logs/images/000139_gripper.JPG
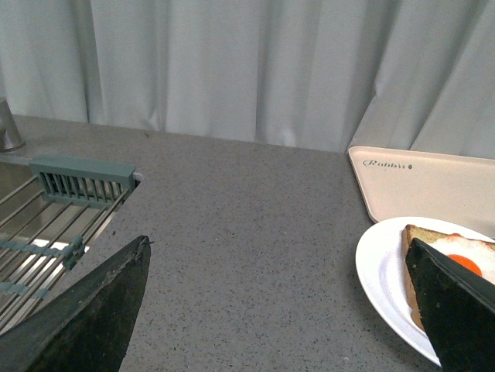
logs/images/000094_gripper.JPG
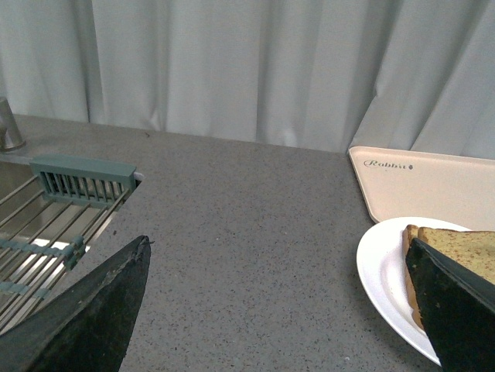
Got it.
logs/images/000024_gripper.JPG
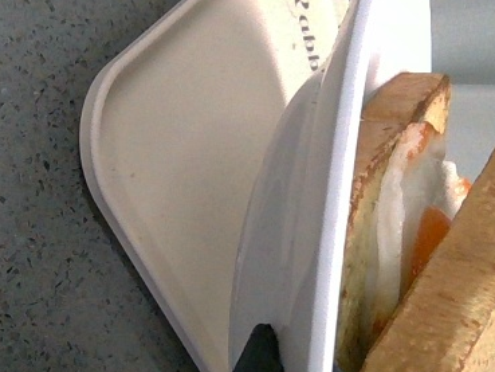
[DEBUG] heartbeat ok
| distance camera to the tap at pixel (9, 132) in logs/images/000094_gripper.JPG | 23.8 inches. |
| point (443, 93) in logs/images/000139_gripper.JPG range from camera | 22.7 inches. |
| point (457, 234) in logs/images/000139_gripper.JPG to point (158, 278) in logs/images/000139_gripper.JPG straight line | 15.1 inches. |
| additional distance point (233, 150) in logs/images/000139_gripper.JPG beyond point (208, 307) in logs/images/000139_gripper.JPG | 12.7 inches. |
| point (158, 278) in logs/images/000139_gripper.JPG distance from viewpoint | 14.3 inches. |
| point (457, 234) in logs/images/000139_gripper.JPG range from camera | 15.6 inches. |
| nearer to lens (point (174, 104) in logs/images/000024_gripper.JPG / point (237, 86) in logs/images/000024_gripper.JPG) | Point (174, 104) in logs/images/000024_gripper.JPG. |
